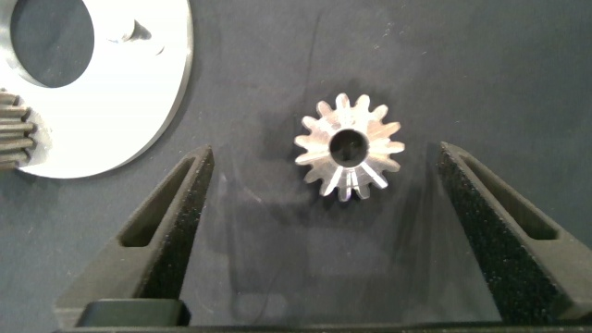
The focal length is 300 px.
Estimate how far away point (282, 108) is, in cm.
14.2
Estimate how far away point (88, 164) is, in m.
0.149
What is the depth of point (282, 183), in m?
0.148
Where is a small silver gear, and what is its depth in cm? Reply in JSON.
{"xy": [350, 147], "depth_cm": 12.2}
